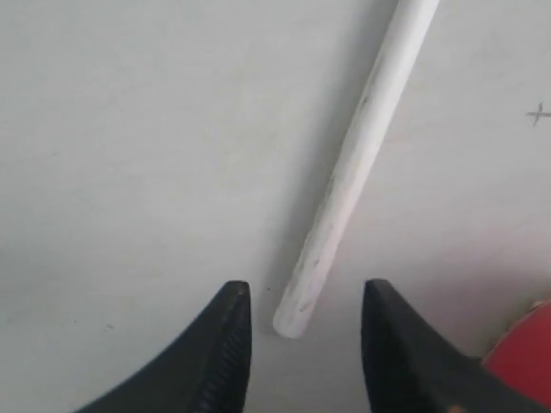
Does the robot need to move its hand up or down, as its camera sees things, to point at the small pencil cross @ 540,115? Up
teleop check: sideways distance from claw to the small pencil cross @ 540,115 (millimeters)? 93 millimetres to the right
